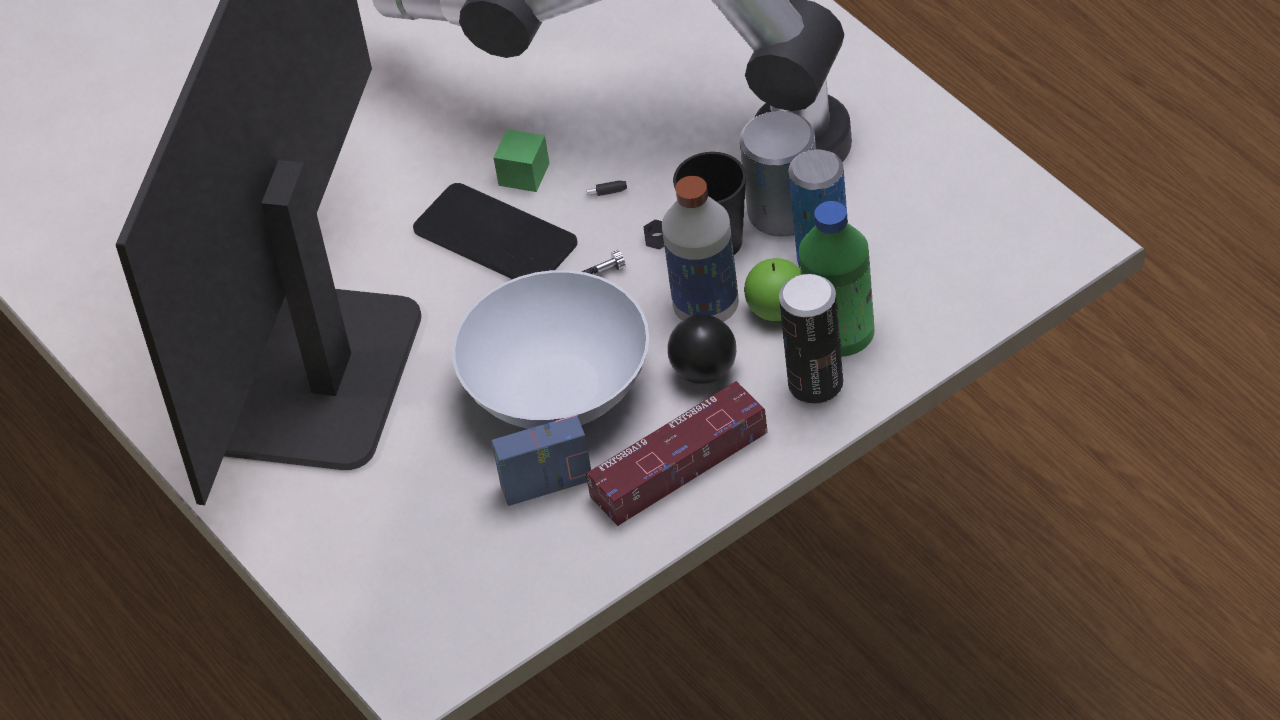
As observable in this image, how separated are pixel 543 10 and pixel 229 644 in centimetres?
104.3

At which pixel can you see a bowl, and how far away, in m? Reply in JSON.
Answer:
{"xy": [551, 347], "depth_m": 3.423}

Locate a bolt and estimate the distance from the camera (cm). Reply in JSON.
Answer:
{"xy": [609, 263], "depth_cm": 348.0}

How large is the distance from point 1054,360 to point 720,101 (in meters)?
0.843

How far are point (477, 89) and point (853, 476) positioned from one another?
0.809 metres

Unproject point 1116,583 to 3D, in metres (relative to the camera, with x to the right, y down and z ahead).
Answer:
(0.554, 0.260, 4.076)

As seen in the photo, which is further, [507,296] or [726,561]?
[726,561]

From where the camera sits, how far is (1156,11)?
468.6 cm

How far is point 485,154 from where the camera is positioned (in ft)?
11.856

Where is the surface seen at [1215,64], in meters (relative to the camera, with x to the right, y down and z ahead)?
(0.756, -0.388, 4.610)

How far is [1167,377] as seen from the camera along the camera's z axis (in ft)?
14.012

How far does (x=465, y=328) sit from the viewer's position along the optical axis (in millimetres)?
3379

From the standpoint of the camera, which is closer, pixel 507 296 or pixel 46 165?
pixel 507 296

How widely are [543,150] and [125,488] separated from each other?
99.4 centimetres

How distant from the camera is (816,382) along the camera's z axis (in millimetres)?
3322

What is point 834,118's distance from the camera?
3.549 m

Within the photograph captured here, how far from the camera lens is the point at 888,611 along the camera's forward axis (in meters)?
4.082

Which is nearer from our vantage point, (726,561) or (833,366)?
(833,366)

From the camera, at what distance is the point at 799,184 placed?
3.361 m
